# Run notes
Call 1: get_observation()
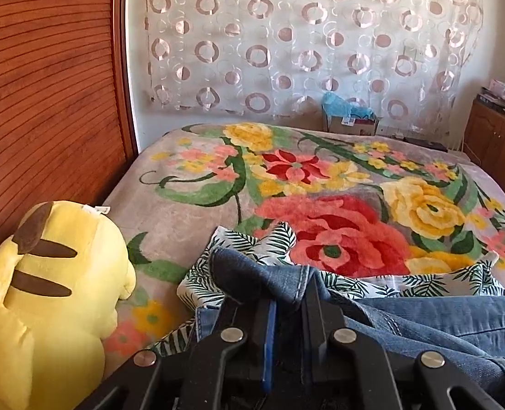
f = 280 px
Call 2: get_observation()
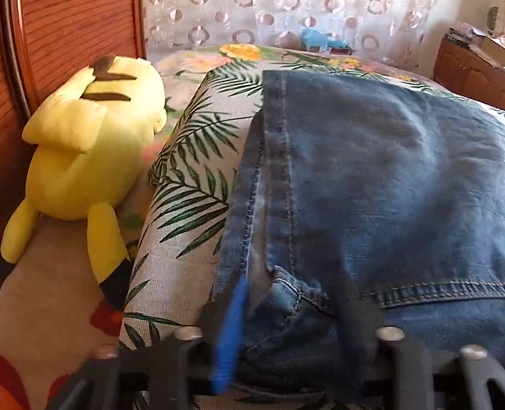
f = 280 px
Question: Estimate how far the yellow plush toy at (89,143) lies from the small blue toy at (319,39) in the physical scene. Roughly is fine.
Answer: 180 cm.

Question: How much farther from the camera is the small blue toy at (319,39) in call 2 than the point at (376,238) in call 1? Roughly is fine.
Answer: 100 cm.

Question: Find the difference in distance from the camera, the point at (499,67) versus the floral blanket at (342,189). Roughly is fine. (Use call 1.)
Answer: 43 cm.

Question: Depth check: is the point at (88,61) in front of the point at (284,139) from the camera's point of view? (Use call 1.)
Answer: Yes.

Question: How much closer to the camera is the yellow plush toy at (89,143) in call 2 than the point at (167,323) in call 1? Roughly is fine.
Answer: 8 cm.

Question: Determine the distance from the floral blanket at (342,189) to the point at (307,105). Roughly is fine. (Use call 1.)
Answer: 103 cm.

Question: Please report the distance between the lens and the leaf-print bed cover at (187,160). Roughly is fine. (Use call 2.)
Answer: 21 cm.

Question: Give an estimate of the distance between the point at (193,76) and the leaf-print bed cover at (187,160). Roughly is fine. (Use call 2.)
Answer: 75 cm.

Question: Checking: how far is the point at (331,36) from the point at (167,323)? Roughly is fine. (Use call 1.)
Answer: 166 cm.

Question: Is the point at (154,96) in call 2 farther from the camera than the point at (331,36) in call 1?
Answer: No.

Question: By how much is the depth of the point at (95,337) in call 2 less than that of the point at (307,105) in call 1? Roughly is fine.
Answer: 136 cm.

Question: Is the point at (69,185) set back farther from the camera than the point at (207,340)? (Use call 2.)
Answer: Yes.

